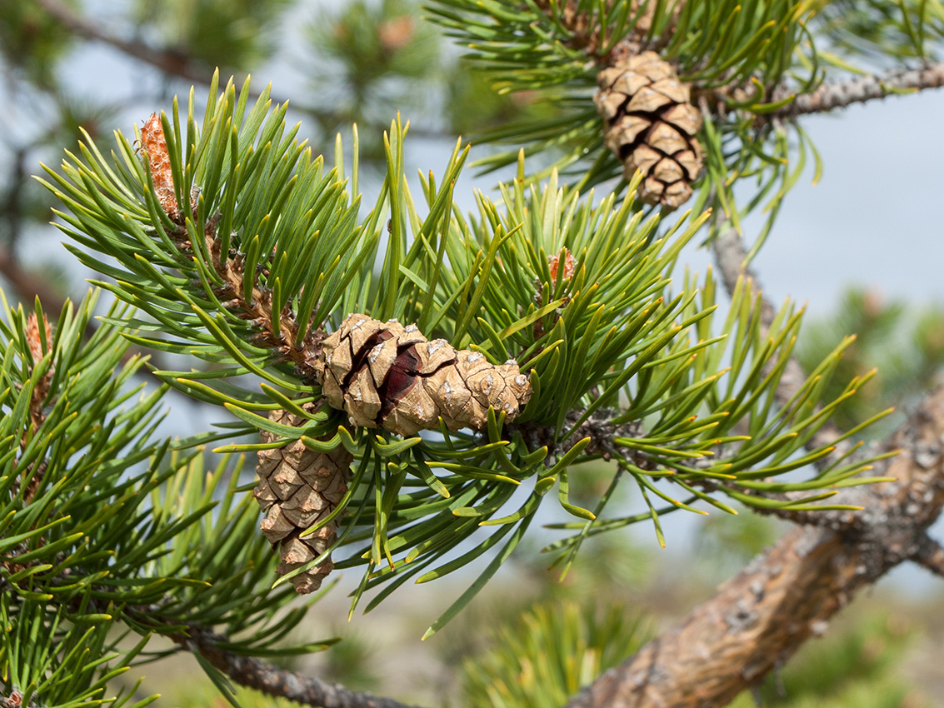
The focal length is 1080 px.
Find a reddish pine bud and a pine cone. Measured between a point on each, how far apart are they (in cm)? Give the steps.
Reddish pine bud: at (160, 165), depth ≈ 24.7 cm
Pine cone: at (413, 379), depth ≈ 24.3 cm
Difference in the image plane ≈ 7.6 cm
Depth difference = 24.7 - 24.3 = 0.4 cm
Total distance = sqrt(difference in the image plane^2 + depth difference^2) = sqrt(7.6^2 + 0.4^2) = 7.6 cm
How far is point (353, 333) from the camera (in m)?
0.245
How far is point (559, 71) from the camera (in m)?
0.364
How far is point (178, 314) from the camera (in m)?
0.257
